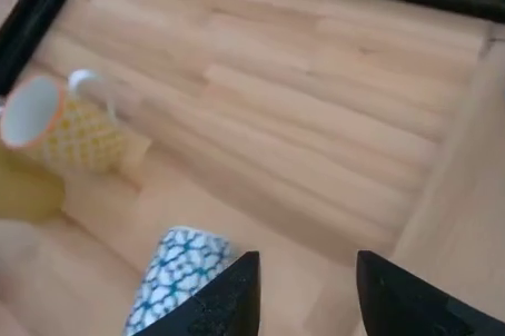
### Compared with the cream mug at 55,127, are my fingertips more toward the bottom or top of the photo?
Bottom

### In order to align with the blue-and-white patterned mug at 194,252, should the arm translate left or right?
Left

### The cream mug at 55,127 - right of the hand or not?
No

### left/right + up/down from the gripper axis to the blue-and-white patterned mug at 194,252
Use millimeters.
Left 83 mm, then down 90 mm

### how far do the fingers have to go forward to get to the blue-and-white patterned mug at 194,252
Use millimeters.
About 174 mm

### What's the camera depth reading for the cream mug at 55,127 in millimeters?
About 350 mm

